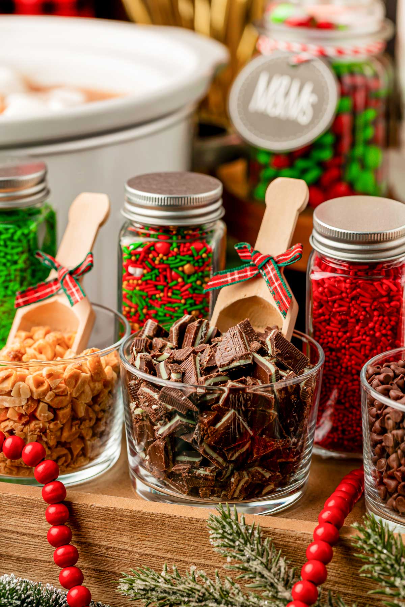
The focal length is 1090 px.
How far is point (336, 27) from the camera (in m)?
0.595
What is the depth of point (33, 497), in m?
0.428
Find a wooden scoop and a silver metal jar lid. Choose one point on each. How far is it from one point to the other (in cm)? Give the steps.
Wooden scoop: pixel (271, 244), depth: about 46.8 cm
Silver metal jar lid: pixel (173, 199), depth: about 46.5 cm
Offset in the image plane: about 4.6 cm
Depth offset = 46.8 - 46.5 = 0.3 cm
Straight-line distance = sqrt(offset in the image plane^2 + depth offset^2) = sqrt(4.6^2 + 0.3^2) = 4.6 cm
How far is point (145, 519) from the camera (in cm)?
42.0
